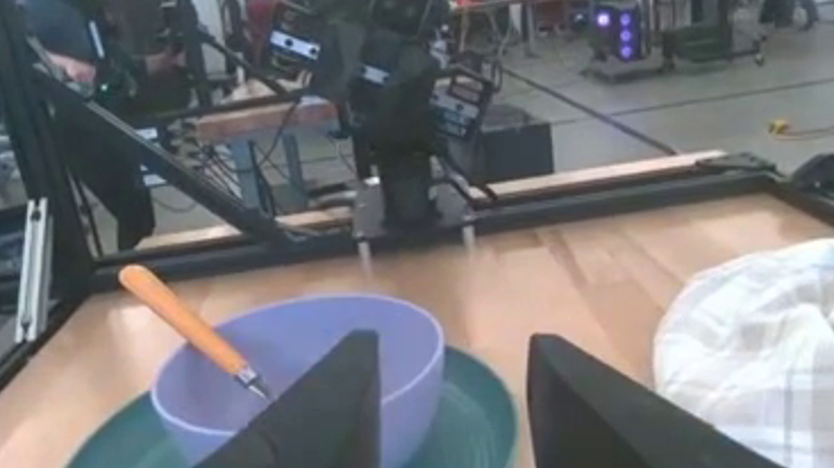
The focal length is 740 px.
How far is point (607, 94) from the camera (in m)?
5.332
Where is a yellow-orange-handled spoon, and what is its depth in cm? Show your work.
Location: (144, 285)
Edges: (123, 268), (266, 387)
Span in the image = sqrt((266 - 123)**2 + (387 - 268)**2) = 186 px
Physical span ~ 10.5 cm
Depth = focal length * physical span / span in the image = 740 * 10.5 / 186 = 41.8 cm
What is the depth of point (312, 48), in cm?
58.8
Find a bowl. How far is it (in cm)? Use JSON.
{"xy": [285, 335], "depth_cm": 44.3}
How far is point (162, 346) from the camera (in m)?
0.630
